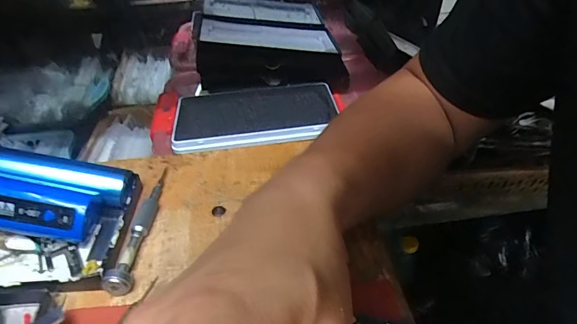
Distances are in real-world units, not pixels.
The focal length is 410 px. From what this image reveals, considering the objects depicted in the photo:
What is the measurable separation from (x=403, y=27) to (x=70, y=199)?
484mm

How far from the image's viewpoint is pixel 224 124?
1.506 ft

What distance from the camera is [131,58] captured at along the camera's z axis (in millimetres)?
721

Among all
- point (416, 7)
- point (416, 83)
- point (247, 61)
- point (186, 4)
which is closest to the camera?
point (416, 83)

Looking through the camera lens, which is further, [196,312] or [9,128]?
[9,128]

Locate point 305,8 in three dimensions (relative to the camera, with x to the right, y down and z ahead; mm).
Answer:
(27, -234, 627)

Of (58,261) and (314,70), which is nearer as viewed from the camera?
(58,261)

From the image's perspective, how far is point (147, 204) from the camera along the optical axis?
31.5 cm

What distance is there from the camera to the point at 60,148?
0.554 m

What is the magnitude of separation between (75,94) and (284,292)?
632mm

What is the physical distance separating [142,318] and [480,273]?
739 millimetres

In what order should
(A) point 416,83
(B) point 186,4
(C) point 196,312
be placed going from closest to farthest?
(C) point 196,312 → (A) point 416,83 → (B) point 186,4

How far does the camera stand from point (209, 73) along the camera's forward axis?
475 mm

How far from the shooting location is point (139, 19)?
75.6 centimetres

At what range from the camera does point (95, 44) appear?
77.6 cm

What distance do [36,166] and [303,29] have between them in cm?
36.8

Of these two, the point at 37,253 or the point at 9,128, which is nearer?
the point at 37,253

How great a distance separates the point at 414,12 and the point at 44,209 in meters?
0.511

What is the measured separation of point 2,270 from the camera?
279 millimetres

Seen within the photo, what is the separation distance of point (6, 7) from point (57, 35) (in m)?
0.090

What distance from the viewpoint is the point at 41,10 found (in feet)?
2.233

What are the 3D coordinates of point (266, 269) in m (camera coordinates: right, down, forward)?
(-0.007, 0.035, 0.134)

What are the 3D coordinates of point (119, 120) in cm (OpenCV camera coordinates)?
(-24.0, -5.9, 58.7)
